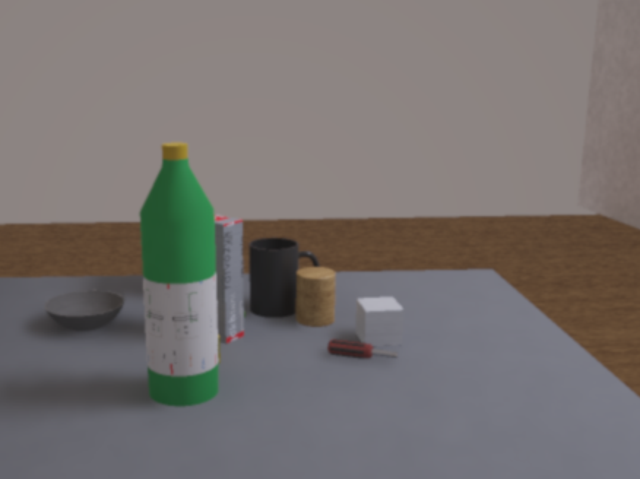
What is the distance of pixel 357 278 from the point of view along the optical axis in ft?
4.65

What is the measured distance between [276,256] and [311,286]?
0.252 ft

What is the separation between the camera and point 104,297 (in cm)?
120.2

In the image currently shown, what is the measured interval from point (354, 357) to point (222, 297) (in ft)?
0.67

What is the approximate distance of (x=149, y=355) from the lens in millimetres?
902

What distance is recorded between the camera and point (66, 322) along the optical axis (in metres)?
1.10

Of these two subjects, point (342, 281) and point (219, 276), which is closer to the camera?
point (219, 276)

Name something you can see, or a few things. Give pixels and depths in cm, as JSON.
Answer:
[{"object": "cylinder", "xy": [316, 297], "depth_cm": 115.5}, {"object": "bottle", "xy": [180, 285], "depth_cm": 86.2}, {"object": "cube", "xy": [379, 322], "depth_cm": 108.8}, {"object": "bowl", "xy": [85, 307], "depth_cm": 119.5}]

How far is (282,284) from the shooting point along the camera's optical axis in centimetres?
119.3

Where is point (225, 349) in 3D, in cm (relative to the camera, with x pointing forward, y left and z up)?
(107.3, 13.5, -15.8)

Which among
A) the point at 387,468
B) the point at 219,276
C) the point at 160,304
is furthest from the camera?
the point at 219,276

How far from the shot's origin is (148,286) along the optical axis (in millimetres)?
876

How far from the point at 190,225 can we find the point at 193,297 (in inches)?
3.38

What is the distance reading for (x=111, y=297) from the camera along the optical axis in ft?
3.92

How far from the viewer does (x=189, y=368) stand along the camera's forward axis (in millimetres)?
890

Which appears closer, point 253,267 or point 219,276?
point 219,276

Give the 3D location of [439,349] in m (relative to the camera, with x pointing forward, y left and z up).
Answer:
(1.092, -0.168, -0.157)

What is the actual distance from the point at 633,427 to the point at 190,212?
1.820ft
